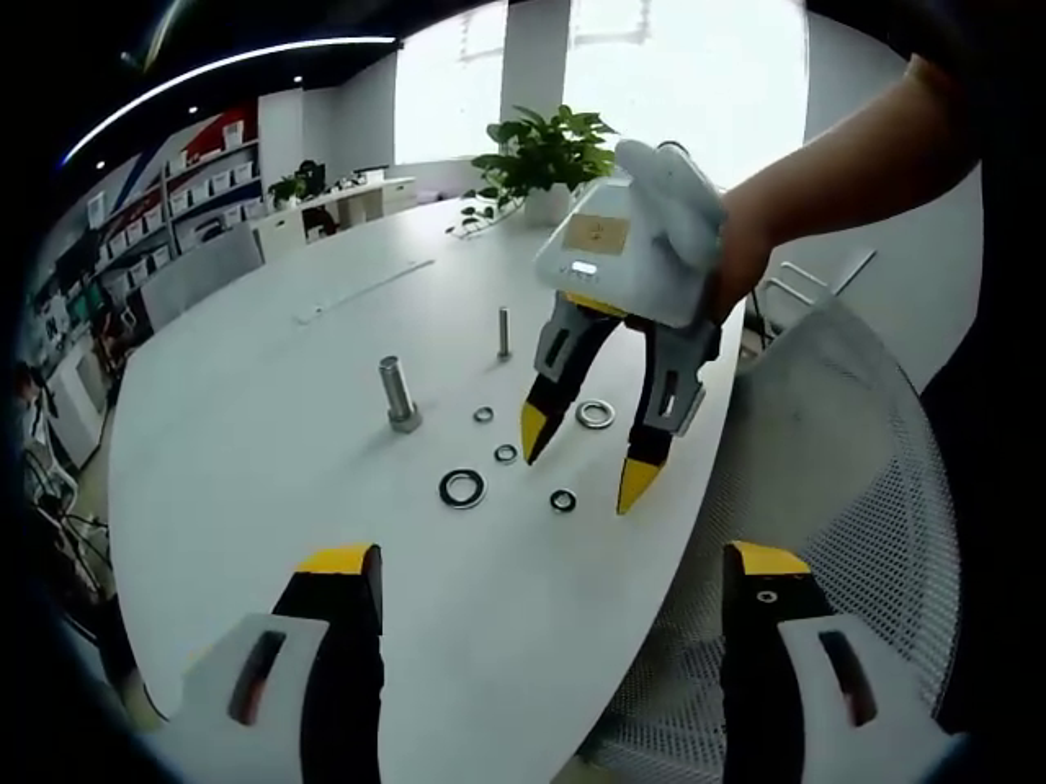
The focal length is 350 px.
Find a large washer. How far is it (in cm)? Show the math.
Location: (460, 487)
Edges: (438, 488), (486, 488)
Apparent size = 486 - 438 = 48 px
Actual size ≈ 3.5 cm
Distance from the camera = focal length × actual size / apparent size = 350 × 3.5 / 48 = 25.5 cm
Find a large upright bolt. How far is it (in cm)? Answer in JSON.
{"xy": [397, 396], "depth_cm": 26.3}
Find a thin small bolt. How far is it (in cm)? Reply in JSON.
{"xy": [502, 332], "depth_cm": 35.2}
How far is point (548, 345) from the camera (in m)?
0.211
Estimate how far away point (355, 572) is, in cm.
8.3
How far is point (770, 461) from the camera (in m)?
0.257
